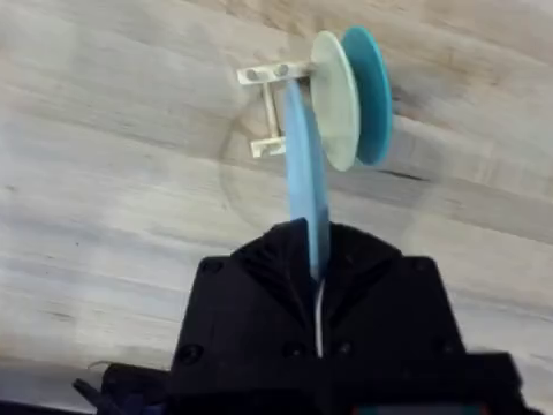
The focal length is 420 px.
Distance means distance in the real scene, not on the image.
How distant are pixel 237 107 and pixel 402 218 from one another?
0.679 ft

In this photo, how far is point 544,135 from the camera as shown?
1.400 feet

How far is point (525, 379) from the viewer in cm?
50.0

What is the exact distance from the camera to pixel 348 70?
29.7cm

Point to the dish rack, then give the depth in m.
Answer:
[269,110], 0.410 m

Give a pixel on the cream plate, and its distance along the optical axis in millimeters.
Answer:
[336, 98], 337 millimeters

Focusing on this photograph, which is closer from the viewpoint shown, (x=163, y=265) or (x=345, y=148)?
(x=345, y=148)

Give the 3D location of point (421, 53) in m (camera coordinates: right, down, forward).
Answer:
(0.143, -0.153, 0.405)

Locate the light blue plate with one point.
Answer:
[308, 183]

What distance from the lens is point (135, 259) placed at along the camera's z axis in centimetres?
44.9

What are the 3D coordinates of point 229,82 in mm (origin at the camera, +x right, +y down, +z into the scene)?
(-44, -120, 408)

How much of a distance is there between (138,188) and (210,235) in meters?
0.084

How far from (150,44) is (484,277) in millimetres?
427

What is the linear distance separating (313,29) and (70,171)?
0.889 feet

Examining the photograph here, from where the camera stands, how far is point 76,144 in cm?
42.0

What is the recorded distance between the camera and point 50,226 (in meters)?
0.439

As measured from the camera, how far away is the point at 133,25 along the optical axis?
395 mm

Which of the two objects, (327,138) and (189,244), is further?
(189,244)

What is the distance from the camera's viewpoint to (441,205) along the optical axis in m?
0.443

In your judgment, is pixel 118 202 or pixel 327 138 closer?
pixel 327 138
